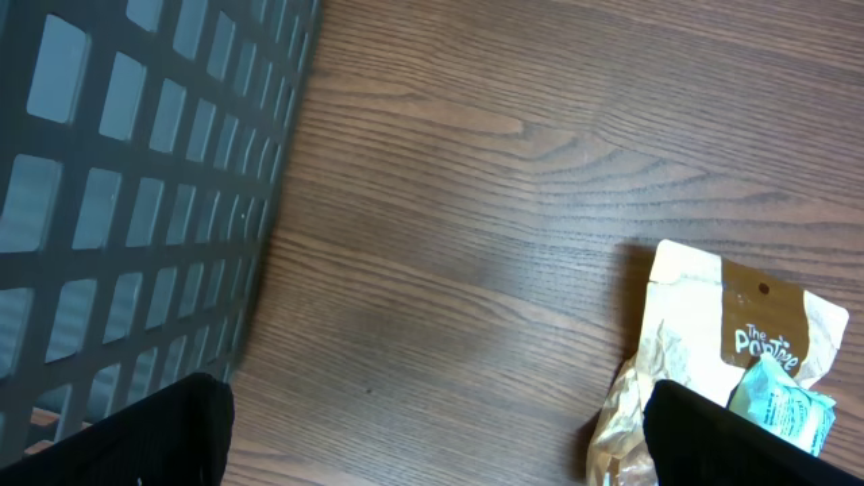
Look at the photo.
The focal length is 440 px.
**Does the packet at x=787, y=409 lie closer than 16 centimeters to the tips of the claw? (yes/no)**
No.

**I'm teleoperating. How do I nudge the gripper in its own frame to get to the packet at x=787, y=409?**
Right 19.5 centimeters, down 11.3 centimeters and forward 10.3 centimeters.

